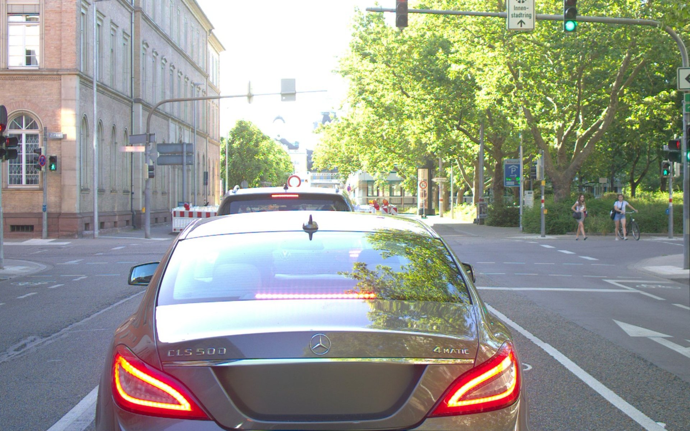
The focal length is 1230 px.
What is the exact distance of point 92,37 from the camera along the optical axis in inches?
1785

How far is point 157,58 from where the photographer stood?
195 feet

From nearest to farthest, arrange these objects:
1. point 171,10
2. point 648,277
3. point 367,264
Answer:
point 367,264 → point 648,277 → point 171,10

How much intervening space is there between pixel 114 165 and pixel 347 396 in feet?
152

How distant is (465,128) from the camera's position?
7262 centimetres

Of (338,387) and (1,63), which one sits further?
(1,63)

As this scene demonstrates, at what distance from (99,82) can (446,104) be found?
1129 inches

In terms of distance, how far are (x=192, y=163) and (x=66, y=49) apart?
2923cm

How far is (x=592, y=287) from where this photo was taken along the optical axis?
21.4m

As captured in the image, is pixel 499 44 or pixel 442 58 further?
pixel 442 58

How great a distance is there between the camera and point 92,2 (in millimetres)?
45116

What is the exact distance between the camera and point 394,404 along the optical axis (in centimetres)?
458

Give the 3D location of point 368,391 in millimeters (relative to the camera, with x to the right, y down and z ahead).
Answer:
(95, 672, 4627)

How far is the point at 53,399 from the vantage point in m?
9.52

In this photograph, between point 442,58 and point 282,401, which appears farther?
point 442,58

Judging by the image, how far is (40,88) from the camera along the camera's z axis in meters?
44.3

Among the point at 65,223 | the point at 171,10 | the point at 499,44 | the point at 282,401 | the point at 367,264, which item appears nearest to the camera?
the point at 282,401

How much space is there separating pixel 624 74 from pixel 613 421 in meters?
46.2

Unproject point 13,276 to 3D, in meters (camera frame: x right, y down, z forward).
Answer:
(-6.57, 1.29, 24.60)

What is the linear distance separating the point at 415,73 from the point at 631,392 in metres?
61.8

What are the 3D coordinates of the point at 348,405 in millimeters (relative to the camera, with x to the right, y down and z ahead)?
(22, 714, 4556)

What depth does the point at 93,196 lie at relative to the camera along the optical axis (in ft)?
150

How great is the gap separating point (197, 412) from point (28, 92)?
41506mm
